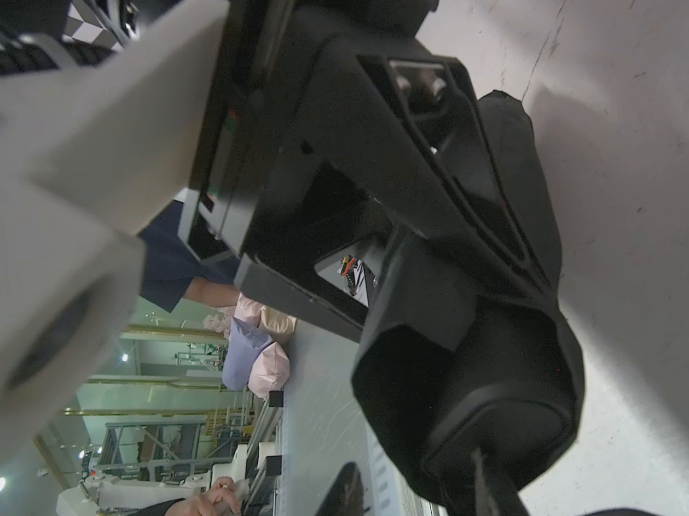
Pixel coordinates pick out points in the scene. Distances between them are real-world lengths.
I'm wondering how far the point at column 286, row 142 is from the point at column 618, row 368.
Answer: They're about 13.6 centimeters apart.
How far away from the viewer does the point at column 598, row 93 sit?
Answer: Somewhere near 15.0 centimeters.
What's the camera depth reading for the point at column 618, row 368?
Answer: Somewhere near 12.4 centimeters.
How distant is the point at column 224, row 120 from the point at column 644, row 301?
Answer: 14.6 centimeters
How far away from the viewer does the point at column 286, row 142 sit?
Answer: About 9.3 centimeters.
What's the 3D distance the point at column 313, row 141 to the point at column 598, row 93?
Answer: 14.0 centimeters
